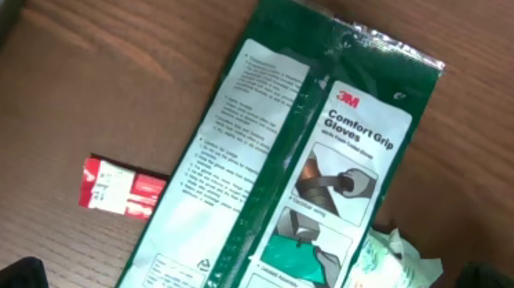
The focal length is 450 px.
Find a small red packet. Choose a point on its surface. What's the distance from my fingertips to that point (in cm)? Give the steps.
Where the fingertips would meet: pixel (242, 284), depth: about 9.5 cm
Small red packet: pixel (123, 188), depth: about 30.4 cm
Forward = object depth - fingertip depth = 30.4 - 9.5 = 20.9 cm
Right of the fingertips: about -8.3 cm
Down from the fingertips: about 0.8 cm
Straight-line distance = sqrt(forward^2 + right^2 + down^2) = sqrt(20.9^2 + (-8.3)^2 + 0.8^2) = 22.5 cm
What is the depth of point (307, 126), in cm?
30.3
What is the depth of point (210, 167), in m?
0.298
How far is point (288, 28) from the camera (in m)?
0.319
